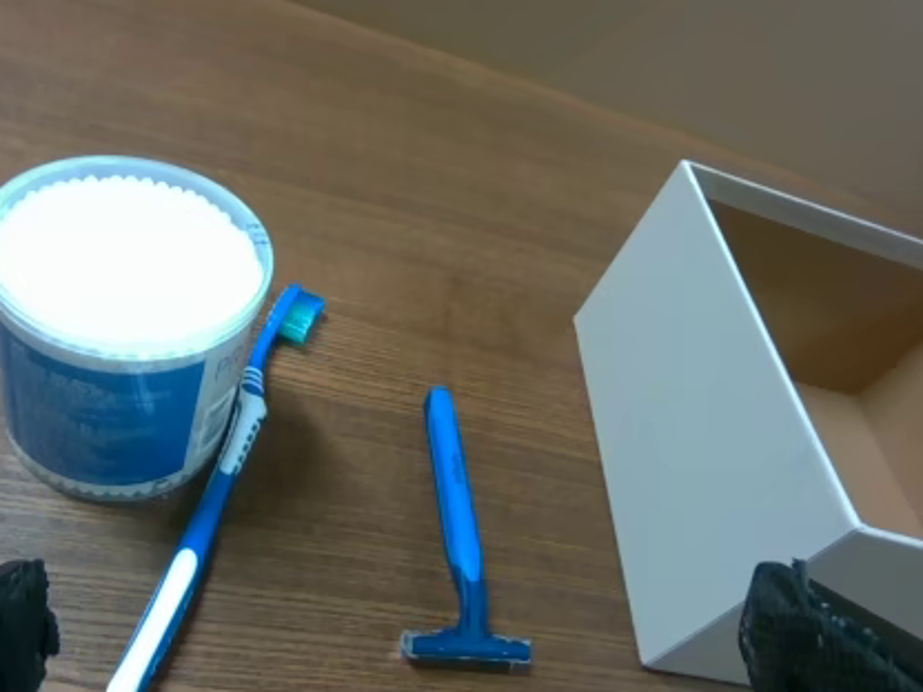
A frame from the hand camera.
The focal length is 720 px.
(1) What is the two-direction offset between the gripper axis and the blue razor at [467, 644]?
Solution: Move 2.2 cm to the right and 11.8 cm down.
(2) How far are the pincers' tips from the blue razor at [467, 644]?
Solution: Close to 15.3 cm.
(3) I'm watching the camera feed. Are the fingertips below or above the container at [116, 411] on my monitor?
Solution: In the picture, the fingertips are below the container at [116, 411].
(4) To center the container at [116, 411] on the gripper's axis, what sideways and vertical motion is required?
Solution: The in-plane displacement from the gripper axis to the container at [116, 411] amounts to 7.8 cm to the left and 3.2 cm down.
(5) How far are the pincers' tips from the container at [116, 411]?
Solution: Close to 13.0 cm.
